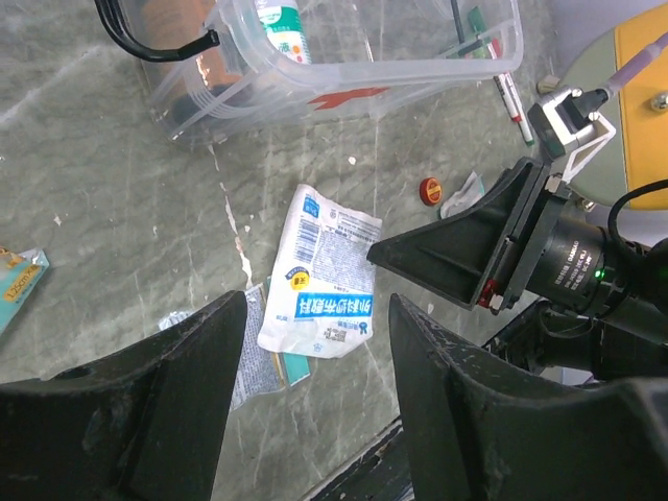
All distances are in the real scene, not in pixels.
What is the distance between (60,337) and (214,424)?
12.6 cm

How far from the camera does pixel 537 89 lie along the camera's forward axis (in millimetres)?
557

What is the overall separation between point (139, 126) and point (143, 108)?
12 millimetres

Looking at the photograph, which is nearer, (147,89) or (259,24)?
(259,24)

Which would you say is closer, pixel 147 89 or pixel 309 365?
pixel 147 89

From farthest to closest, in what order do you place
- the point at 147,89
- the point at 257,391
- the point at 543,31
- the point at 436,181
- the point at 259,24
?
the point at 543,31
the point at 436,181
the point at 257,391
the point at 147,89
the point at 259,24

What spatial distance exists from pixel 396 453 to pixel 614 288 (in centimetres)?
21.6

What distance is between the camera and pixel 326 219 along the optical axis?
11.38 inches

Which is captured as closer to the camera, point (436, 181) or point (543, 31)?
point (436, 181)

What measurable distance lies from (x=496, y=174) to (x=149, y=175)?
38.7 centimetres

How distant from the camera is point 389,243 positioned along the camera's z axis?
281 millimetres

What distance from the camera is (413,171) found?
380mm

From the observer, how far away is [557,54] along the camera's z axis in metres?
0.611

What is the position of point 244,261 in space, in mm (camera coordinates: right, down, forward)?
(-58, 5, 268)

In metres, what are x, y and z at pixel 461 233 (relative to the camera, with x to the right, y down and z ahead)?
(0.084, -0.013, 0.264)

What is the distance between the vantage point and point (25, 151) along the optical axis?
19.6 centimetres

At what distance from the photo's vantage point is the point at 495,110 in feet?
1.581

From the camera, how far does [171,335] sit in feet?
0.365

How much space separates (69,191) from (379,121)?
24.2 centimetres

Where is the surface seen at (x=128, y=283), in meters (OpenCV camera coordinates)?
(-0.112, 0.017, 0.223)

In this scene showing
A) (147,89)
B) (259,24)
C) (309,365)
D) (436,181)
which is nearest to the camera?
(259,24)

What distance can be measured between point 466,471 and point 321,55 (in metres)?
0.312

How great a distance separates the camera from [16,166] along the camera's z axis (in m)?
0.193
